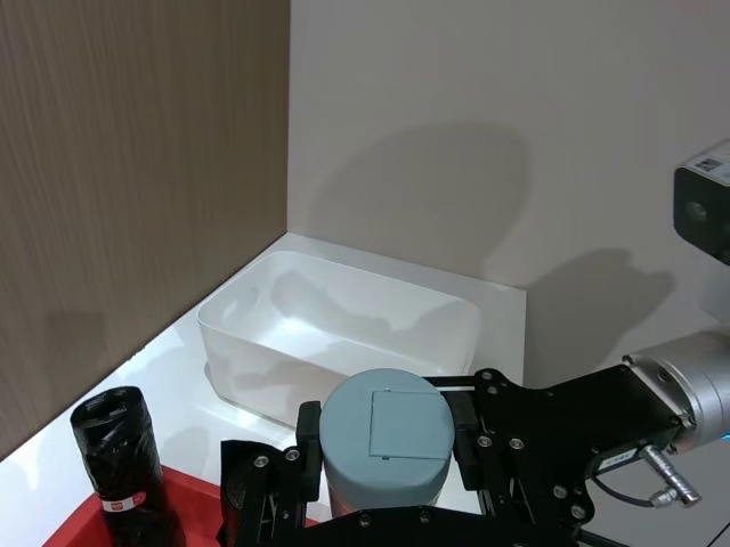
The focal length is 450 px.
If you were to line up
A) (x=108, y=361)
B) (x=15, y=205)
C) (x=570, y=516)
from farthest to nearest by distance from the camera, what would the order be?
(x=108, y=361), (x=15, y=205), (x=570, y=516)

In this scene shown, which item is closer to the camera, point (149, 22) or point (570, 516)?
point (570, 516)

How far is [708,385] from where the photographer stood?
9.03 inches

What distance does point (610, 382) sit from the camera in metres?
0.247

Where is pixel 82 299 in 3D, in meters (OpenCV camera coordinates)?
(-0.316, 0.036, 0.497)

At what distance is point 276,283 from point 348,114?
1.141 ft

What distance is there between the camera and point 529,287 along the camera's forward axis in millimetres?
829

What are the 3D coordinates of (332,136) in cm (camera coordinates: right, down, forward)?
(-6.3, -24.1, 82.8)

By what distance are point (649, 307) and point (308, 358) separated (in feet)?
1.944

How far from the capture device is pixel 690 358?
0.786 ft

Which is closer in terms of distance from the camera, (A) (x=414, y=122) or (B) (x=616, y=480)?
(A) (x=414, y=122)

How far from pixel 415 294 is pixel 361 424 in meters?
0.425

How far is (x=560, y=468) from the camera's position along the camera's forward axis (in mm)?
208

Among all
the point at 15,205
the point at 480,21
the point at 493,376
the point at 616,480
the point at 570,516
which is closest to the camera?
the point at 570,516

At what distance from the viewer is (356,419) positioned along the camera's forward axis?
172 millimetres

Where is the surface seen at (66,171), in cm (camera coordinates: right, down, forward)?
(-29.6, -9.5, 44.0)

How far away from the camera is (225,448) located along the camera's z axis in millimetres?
296

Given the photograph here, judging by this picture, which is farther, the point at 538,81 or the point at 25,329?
the point at 538,81

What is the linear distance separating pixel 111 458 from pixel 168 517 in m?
0.097

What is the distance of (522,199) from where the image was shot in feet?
2.512

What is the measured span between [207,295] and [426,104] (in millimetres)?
481

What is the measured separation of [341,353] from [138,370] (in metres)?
0.265

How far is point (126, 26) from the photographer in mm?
464
